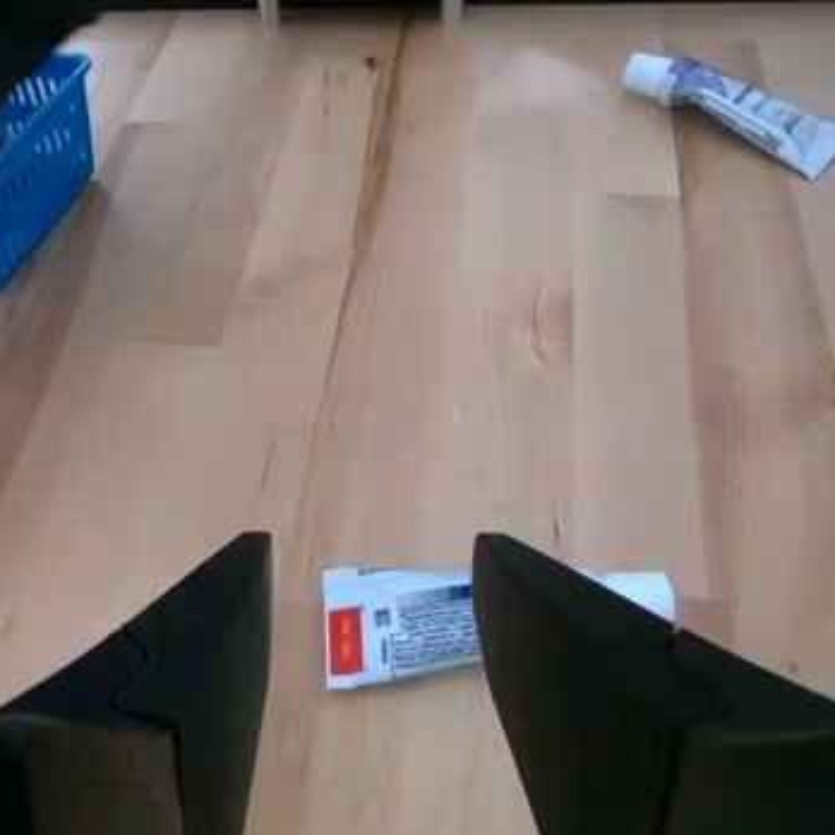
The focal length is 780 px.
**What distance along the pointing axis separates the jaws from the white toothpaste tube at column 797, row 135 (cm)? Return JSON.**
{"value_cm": 27.3}

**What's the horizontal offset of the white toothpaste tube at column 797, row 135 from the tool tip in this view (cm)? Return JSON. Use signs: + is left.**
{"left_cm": -20.8}

